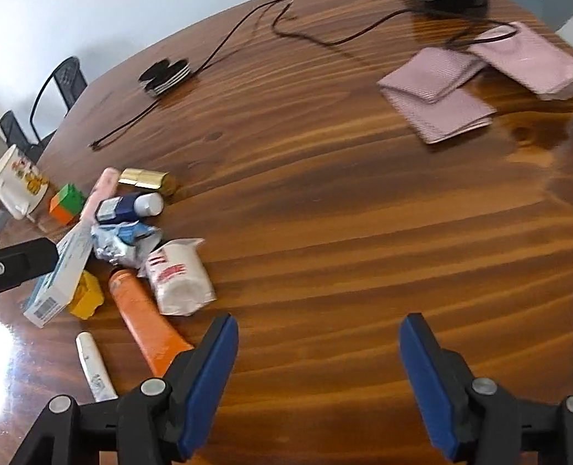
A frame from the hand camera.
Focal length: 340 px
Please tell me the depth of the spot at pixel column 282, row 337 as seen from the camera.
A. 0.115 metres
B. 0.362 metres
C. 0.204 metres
C.
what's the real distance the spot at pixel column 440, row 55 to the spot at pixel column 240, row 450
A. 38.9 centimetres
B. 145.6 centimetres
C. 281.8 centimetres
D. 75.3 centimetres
A.
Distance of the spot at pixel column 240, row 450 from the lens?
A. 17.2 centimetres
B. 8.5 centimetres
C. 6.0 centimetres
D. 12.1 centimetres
A.
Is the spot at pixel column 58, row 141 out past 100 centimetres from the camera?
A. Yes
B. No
B.
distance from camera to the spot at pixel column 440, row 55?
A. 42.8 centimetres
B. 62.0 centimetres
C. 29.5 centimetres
C.
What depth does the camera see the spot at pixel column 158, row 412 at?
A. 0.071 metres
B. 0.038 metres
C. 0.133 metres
A.
